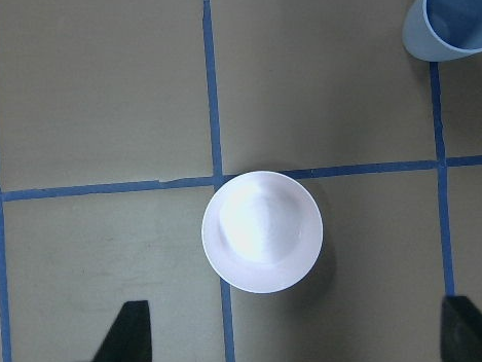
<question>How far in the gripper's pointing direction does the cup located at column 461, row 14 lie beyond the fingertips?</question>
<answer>approx. 336 millimeters</answer>
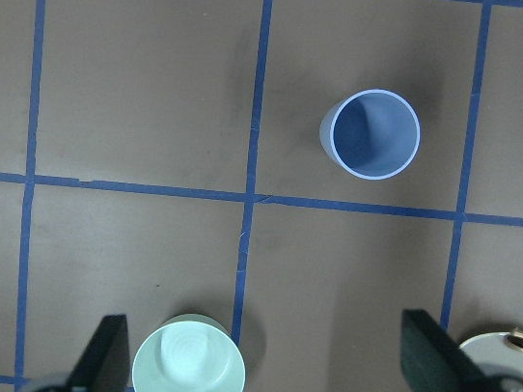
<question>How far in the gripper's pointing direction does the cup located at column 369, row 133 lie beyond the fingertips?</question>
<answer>approx. 333 millimeters</answer>
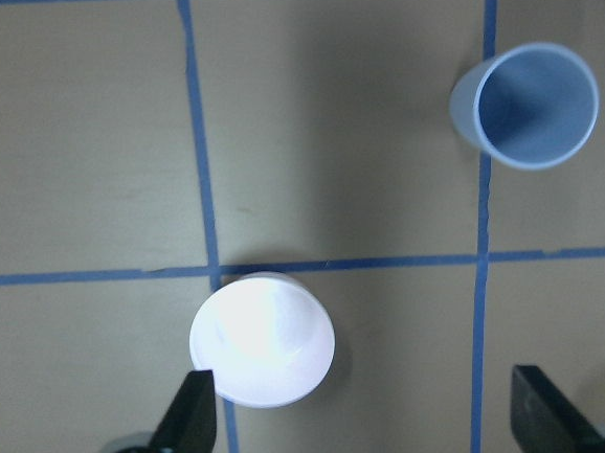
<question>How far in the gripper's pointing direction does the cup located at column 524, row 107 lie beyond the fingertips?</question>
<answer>approx. 232 millimeters</answer>
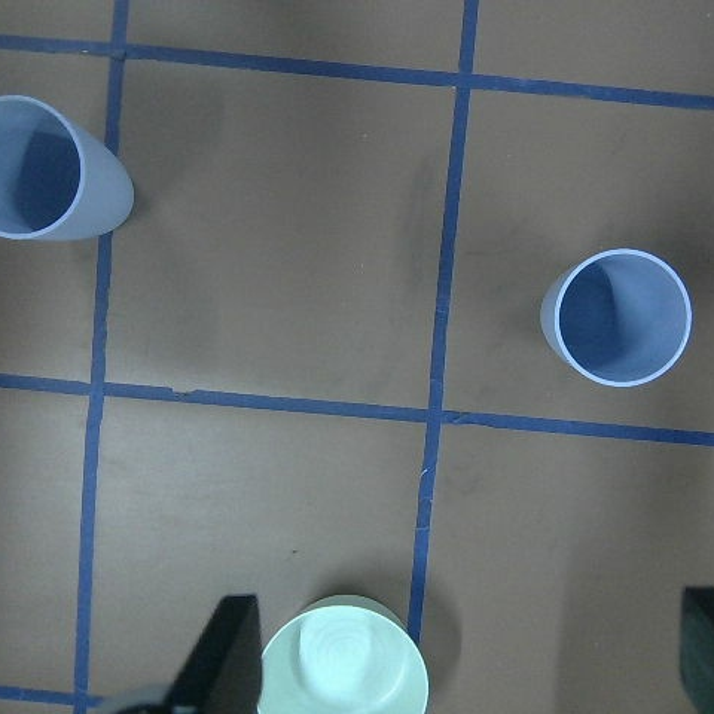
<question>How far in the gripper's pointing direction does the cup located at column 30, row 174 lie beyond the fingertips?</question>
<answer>approx. 306 millimeters</answer>
